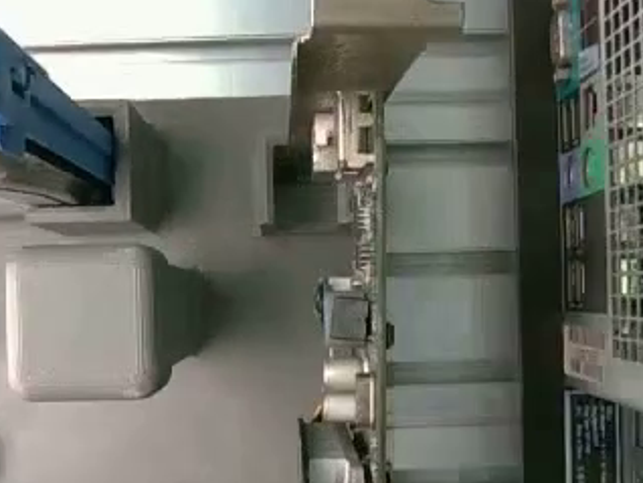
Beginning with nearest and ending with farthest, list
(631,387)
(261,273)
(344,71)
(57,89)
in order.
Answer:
1. (344,71)
2. (57,89)
3. (631,387)
4. (261,273)

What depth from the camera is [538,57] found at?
28.2 centimetres

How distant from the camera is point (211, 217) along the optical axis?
0.288 metres

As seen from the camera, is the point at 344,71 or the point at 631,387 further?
the point at 631,387

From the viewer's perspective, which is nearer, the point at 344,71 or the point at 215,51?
the point at 344,71

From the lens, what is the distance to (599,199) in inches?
9.68

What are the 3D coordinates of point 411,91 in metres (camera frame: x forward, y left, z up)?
(0.296, -0.032, 0.054)

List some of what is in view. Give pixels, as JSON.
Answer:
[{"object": "gpu", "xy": [360, 304]}]

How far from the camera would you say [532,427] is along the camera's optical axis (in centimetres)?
27.6

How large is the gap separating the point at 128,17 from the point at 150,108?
0.035 m

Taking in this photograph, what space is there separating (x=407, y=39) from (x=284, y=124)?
0.544 ft

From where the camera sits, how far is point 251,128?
0.292m

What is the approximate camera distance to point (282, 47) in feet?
0.977

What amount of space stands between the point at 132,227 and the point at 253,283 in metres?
0.049

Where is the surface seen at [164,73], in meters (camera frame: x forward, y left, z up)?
(0.296, 0.058, 0.061)

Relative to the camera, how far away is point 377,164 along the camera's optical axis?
148 mm

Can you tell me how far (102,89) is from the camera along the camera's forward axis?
295mm

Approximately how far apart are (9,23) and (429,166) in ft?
0.535
